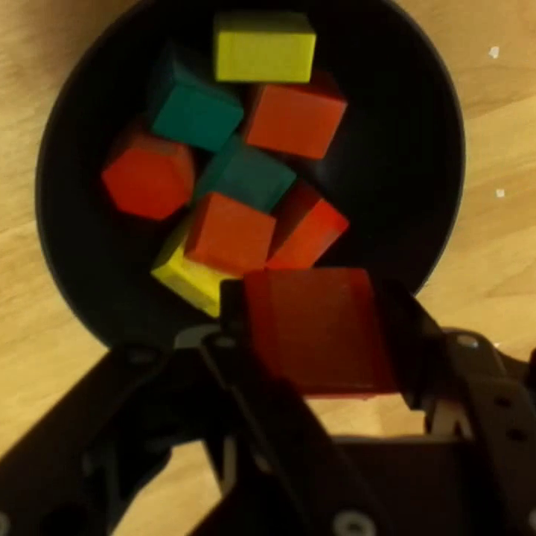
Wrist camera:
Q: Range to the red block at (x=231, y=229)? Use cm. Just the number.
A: 23.1
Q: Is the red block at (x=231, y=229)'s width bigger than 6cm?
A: no
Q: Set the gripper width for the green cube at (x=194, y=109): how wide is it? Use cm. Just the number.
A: 4.1
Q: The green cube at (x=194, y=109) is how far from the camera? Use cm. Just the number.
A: 21.5
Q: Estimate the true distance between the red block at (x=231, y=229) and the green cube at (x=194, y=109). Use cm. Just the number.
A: 5.1
